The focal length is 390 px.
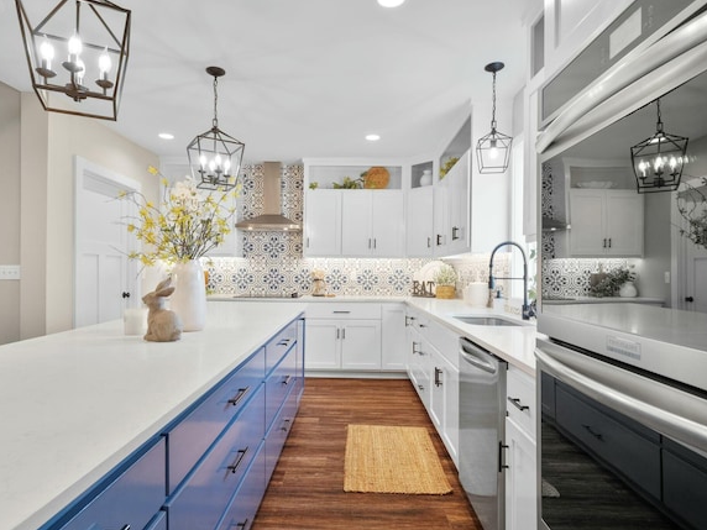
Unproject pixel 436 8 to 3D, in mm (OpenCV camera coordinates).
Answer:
(450, -1392, 2174)

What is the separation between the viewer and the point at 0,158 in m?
3.13

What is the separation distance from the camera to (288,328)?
2.67m

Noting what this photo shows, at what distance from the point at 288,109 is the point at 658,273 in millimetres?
3281

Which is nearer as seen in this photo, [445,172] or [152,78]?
[152,78]

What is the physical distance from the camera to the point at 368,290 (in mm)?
5227

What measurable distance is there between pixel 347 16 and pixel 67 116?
8.94 ft

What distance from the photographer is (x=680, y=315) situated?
2.21 feet

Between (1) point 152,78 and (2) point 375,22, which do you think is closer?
(2) point 375,22

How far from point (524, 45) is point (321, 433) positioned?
9.71 feet

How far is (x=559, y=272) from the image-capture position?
3.35ft

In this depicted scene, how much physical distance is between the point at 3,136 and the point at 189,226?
2.61 m

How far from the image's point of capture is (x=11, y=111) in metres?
3.17

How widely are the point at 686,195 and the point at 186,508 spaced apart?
128 centimetres

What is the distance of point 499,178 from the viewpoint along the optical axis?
3228 millimetres

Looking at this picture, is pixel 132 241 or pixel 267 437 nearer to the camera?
pixel 267 437

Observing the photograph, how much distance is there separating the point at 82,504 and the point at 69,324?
356 centimetres

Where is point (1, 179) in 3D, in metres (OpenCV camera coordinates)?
(-2.87, -0.69, 3.14)

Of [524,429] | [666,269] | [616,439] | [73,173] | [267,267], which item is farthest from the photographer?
[267,267]

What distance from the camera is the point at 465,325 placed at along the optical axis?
2.24 meters

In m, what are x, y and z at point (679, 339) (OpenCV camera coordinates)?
(0.54, 0.12, 0.67)

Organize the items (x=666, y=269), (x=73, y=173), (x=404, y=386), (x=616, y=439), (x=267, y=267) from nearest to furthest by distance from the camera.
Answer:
1. (x=666, y=269)
2. (x=616, y=439)
3. (x=73, y=173)
4. (x=404, y=386)
5. (x=267, y=267)

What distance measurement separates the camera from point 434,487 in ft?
7.18
